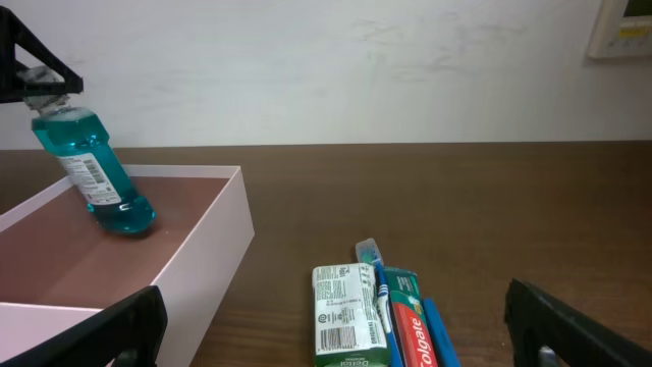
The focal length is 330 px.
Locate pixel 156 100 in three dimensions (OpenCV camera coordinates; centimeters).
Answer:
(-32.1, -15.8, 63.3)

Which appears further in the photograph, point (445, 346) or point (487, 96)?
point (487, 96)

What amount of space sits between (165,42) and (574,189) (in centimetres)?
68.4

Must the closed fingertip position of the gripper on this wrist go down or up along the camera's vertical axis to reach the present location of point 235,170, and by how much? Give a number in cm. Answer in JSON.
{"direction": "up", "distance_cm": 4.7}

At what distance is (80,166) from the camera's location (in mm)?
312

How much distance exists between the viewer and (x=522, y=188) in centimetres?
46.3

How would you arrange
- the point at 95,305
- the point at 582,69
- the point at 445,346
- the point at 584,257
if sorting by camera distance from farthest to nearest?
1. the point at 582,69
2. the point at 584,257
3. the point at 95,305
4. the point at 445,346

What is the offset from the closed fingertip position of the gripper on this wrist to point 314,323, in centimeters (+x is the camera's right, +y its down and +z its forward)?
(-0.7, 7.6, 16.3)

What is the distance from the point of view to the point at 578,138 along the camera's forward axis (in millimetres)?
581

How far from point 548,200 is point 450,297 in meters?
0.234

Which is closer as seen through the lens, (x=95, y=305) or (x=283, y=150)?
(x=95, y=305)

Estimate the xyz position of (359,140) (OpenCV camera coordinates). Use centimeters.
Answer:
(6.9, -8.0, 62.9)

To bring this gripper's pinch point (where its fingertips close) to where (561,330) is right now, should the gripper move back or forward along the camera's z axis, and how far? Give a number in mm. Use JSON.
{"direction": "back", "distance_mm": 24}

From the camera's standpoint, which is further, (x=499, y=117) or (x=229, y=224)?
(x=499, y=117)

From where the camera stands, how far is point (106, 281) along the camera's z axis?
34.4 cm

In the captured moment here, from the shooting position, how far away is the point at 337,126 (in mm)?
620

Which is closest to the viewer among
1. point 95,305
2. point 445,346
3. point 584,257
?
point 445,346

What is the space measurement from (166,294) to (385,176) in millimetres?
362

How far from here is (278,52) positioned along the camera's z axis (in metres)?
0.562

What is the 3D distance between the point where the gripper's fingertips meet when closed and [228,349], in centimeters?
21.9

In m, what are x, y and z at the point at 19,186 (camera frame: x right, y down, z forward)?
(-0.507, 0.006, 0.547)

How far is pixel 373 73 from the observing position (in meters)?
0.564

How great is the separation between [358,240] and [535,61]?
1.385ft

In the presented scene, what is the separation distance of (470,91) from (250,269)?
462 mm

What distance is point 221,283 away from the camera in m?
0.317

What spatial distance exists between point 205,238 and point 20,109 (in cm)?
68.1

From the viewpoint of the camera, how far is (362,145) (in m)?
0.625
